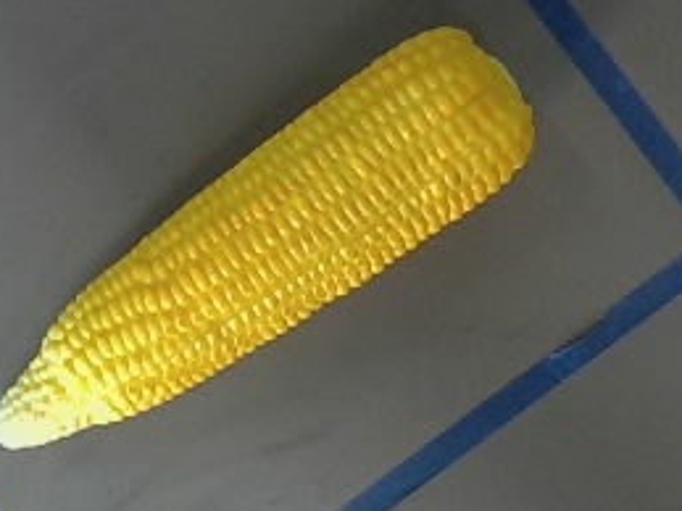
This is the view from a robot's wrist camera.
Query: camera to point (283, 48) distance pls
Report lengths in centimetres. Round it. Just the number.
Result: 39
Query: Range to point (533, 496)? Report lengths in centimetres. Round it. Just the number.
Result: 40
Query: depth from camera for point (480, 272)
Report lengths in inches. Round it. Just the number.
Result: 15
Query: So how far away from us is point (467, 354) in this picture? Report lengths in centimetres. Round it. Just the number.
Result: 39
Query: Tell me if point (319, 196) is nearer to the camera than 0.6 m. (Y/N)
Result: Y.
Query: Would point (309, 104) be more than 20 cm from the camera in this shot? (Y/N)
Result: Y.
